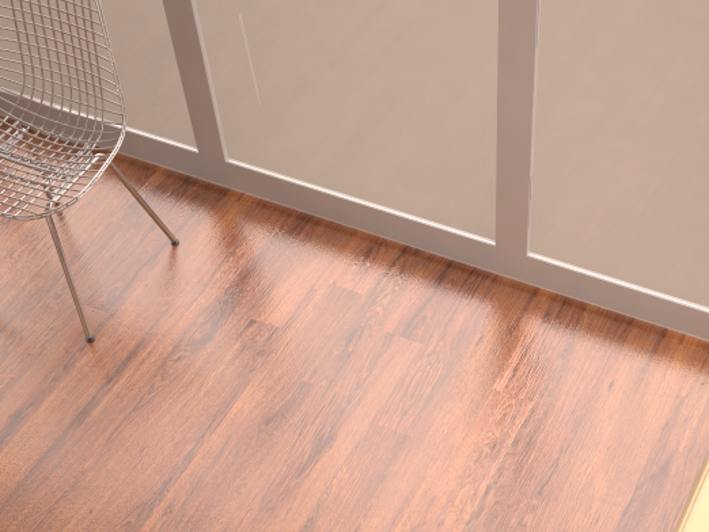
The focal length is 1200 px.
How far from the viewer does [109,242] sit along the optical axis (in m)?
3.85

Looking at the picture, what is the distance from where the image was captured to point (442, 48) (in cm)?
317

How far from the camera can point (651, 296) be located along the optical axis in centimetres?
334

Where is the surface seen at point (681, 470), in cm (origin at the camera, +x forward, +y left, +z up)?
(305, -85, -53)

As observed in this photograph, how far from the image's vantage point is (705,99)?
2868 mm

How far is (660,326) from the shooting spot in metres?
3.42

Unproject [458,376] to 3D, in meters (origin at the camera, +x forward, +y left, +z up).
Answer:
(3.34, -0.29, -0.31)

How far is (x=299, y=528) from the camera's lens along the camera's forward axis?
302 cm

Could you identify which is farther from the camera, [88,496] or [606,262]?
[606,262]

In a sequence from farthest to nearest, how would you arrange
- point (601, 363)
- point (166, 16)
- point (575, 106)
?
point (166, 16)
point (601, 363)
point (575, 106)

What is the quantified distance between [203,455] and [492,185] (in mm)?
1087

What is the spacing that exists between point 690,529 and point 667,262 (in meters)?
1.36

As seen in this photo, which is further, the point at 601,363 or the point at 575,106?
the point at 601,363

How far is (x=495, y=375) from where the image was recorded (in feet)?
10.9

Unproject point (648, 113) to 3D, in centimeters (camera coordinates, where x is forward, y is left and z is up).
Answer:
(297, -72, 37)

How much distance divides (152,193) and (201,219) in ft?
0.70

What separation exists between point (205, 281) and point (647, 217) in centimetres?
133

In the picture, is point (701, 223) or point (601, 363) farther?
point (601, 363)

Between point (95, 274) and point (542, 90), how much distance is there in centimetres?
149

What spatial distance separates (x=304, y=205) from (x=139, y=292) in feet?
1.90

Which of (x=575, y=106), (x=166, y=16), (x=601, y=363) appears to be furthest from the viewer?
(x=166, y=16)

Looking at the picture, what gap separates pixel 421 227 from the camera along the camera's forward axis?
3.63 meters

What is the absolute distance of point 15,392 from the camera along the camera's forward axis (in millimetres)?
3427
